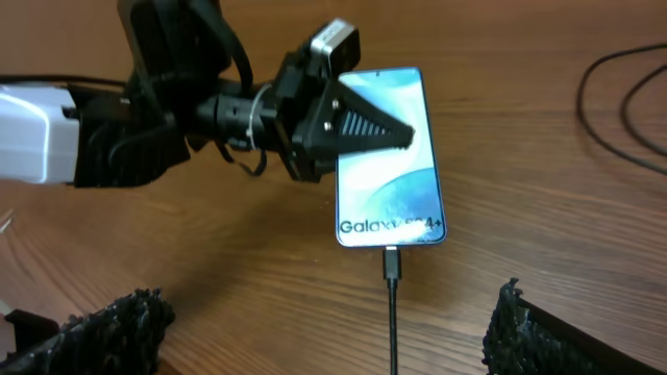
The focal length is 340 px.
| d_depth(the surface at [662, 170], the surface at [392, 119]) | 0.080 m |
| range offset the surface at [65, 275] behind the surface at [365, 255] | 0.177 m |
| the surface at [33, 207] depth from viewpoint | 0.728 m |
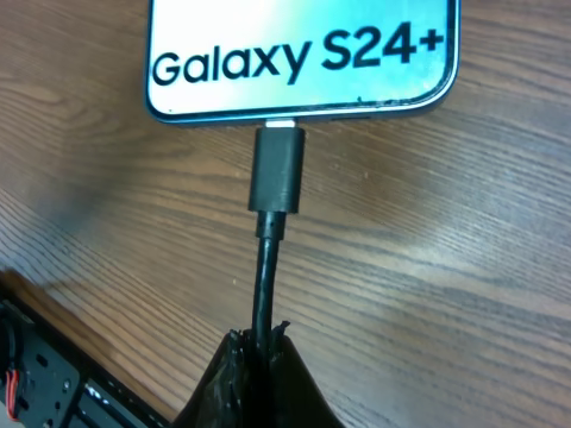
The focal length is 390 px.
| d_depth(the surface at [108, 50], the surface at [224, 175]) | 0.069 m |
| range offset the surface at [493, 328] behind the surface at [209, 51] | 0.143 m |
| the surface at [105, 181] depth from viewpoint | 0.358 m |
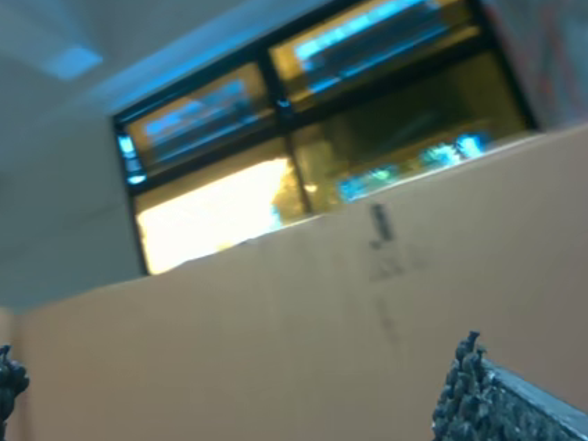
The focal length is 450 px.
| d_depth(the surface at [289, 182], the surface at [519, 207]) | 2.270 m |
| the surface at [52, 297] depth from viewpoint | 3.175 m |
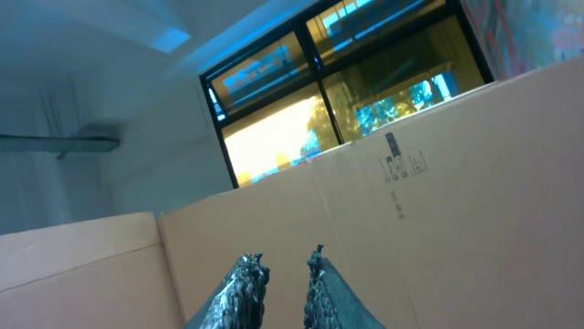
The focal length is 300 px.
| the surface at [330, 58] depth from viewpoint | 2.953 m |
